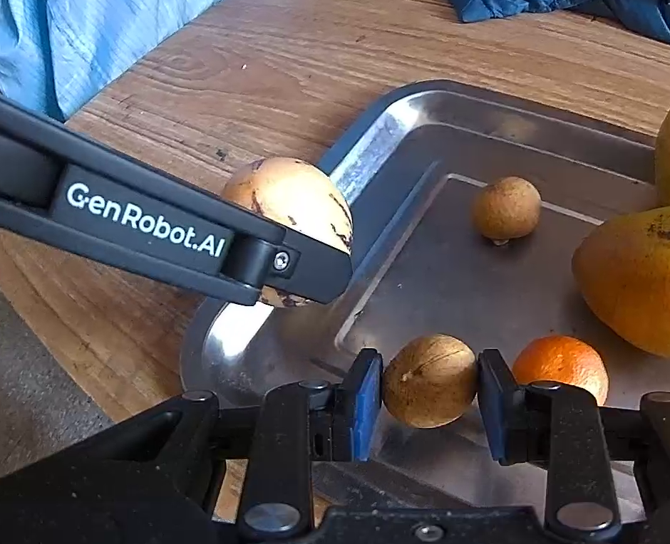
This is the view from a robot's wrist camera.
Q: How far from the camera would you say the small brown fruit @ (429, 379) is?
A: 131 mm.
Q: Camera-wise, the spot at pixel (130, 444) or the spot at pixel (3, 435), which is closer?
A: The spot at pixel (130, 444).
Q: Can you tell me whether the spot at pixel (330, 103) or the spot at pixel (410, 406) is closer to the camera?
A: The spot at pixel (410, 406).
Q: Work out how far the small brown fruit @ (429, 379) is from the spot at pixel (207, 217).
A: 67 mm.
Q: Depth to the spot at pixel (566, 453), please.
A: 70 mm.
